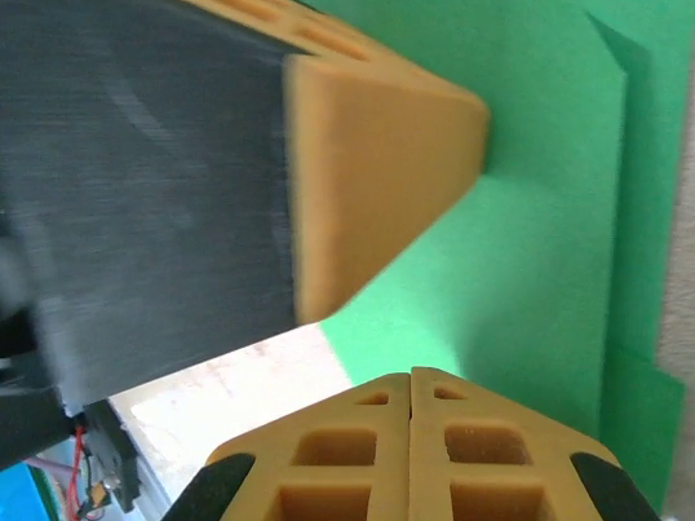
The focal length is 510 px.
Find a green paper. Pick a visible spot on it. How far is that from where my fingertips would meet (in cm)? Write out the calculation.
Where the fingertips would meet: at (414, 393), depth ~ 9.4 cm
Green paper: at (641, 410), depth ~ 8.0 cm
Ahead = object depth - fingertip depth = 8.0 - 9.4 = -1.4 cm
Right of the fingertips ~ 3.6 cm
Down from the fingertips ~ -0.2 cm
Distance = sqrt(ahead**2 + right**2 + down**2) = sqrt((-1.4)**2 + 3.6**2 + (-0.2)**2) = 3.9 cm
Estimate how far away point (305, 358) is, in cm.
14.8
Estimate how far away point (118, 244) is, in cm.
5.7
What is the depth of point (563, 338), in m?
0.09
